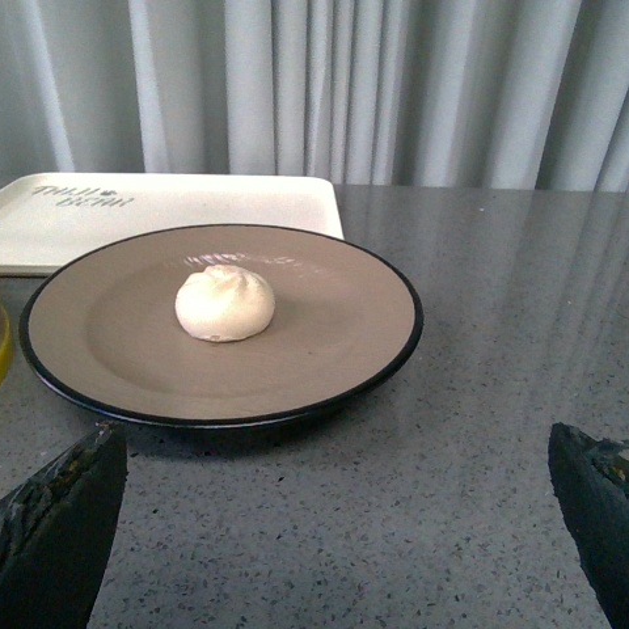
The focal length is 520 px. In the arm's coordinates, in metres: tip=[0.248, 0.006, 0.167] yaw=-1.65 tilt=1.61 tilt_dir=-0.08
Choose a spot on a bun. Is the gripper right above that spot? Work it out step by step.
Bun: pixel (224, 302)
Spot straight below the gripper: below the image
Offset right in the image ≈ -0.042 m
Offset up in the image ≈ 0.186 m
Image right, in the arm's axes = (cos(yaw), sin(yaw)) = (cos(-1.65), sin(-1.65)) = (-0.079, -0.997)
Image up, in the arm's axes = (-sin(yaw), cos(yaw)) = (0.997, -0.079)
Move = offset right · image right + offset up · image up = -0.042 · (-0.079, -0.997) + 0.186 · (0.997, -0.079) = (0.189, 0.027) m
Goal = tip + move = (0.248, 0.006) + (0.189, 0.027) = (0.437, 0.033) m
Distance to move = √(0.189² + 0.027²) = 0.191 m
Lined up (within 0.02 m)? 0.191 ≥ 0.02, so no
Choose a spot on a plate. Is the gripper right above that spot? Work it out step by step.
Plate: pixel (336, 329)
Spot straight below the gripper: below the image
Offset right in the image ≈ 0.022 m
Offset up in the image ≈ 0.198 m
Image right, in the arm's axes = (cos(yaw), sin(yaw)) = (cos(-1.65), sin(-1.65)) = (-0.079, -0.997)
Image up, in the arm's axes = (-sin(yaw), cos(yaw)) = (0.997, -0.079)
Move = offset right · image right + offset up · image up = 0.022 · (-0.079, -0.997) + 0.198 · (0.997, -0.079) = (0.196, -0.038) m
Goal = tip + move = (0.248, 0.006) + (0.196, -0.038) = (0.444, -0.032) m
Distance to move = √(0.196² + (-0.038)²) = 0.200 m
Lined up (within 0.02 m)? 0.200 ≥ 0.02, so no
